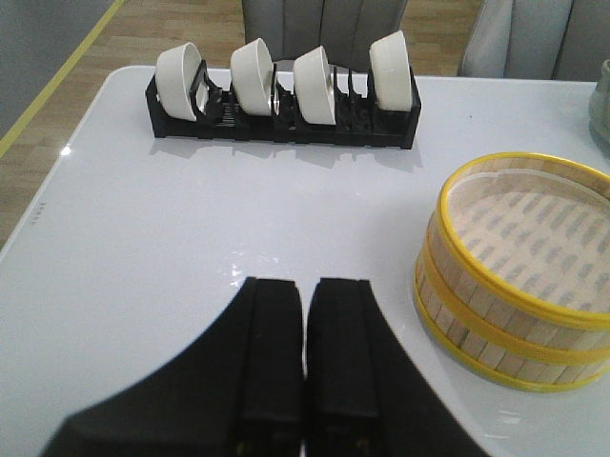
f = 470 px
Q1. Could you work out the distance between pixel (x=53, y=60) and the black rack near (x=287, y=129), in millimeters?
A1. Straight line: 2169 mm.

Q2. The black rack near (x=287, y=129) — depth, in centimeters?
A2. The depth is 71 cm.

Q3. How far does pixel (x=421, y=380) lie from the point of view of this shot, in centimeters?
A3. Depth: 8 cm.

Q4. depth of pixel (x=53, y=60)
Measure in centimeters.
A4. It's roughly 238 cm from the lens.

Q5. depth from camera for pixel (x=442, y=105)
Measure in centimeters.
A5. It's about 82 cm away.

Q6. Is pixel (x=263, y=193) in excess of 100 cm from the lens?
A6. no

